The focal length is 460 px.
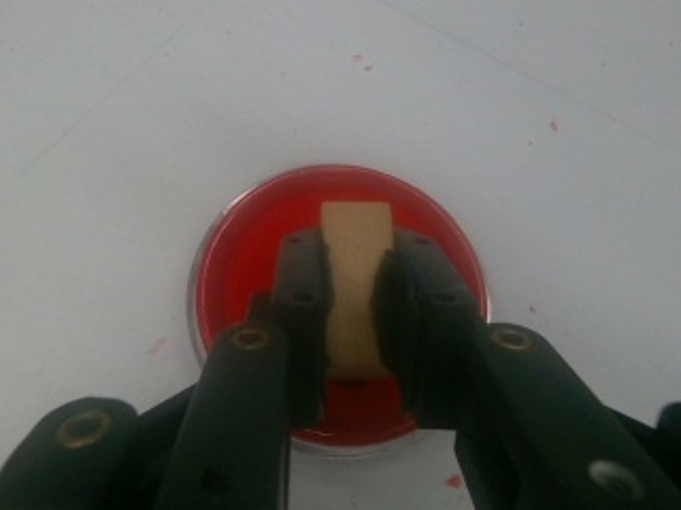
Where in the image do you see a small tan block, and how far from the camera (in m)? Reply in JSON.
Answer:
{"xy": [356, 228], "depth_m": 0.097}

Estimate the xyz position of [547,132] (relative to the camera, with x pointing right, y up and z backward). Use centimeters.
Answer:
(7.4, 4.4, -16.9)

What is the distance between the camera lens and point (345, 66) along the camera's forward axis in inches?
6.67

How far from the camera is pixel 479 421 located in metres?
0.068

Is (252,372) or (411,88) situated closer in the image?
(252,372)

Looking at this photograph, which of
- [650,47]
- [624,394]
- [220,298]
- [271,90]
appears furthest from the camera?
[650,47]

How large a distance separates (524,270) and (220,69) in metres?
0.124

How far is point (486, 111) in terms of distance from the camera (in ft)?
0.556

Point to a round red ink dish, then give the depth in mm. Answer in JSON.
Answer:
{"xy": [233, 256], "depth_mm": 120}

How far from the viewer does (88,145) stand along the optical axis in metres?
0.144

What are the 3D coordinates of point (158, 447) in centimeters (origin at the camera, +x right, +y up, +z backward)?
(-2.5, -2.7, -6.2)

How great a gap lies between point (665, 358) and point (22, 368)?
18.2 centimetres

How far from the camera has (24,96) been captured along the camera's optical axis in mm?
148

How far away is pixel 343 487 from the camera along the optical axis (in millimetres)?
116

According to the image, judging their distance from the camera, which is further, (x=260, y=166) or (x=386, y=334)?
(x=260, y=166)

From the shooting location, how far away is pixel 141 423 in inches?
2.39

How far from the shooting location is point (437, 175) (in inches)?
6.15

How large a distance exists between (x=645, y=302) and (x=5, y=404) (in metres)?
0.185

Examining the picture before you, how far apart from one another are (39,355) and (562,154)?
0.579 feet
